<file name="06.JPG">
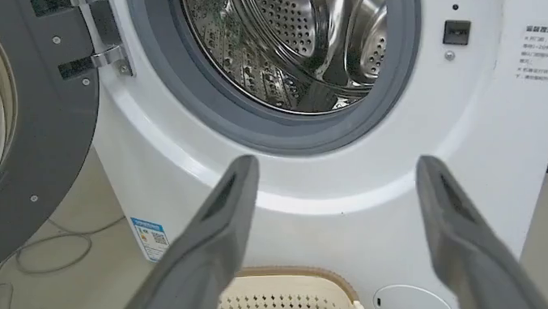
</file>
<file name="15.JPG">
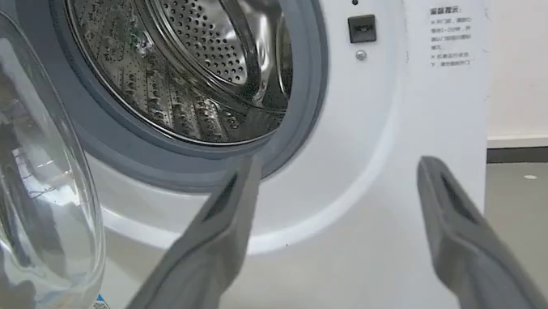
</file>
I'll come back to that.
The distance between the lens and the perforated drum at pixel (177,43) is 0.787 meters.
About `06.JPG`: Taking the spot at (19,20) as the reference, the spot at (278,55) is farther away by 0.387 meters.
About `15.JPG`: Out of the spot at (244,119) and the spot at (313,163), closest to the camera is the spot at (313,163).
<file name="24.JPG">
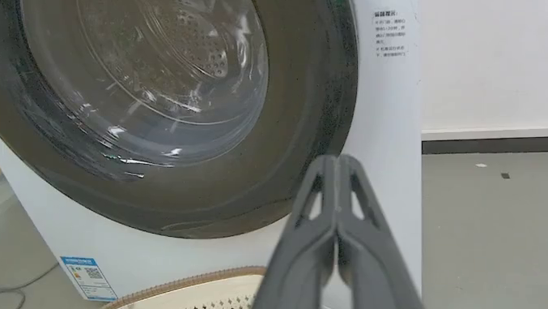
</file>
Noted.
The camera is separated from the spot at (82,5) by 0.494 meters.
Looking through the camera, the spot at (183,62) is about 0.517 meters away.
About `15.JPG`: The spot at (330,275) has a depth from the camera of 0.463 meters.
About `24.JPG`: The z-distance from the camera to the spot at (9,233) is 1.110 meters.
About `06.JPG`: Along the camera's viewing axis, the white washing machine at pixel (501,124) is 0.343 meters out.
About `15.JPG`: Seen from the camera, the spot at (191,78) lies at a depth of 0.785 meters.
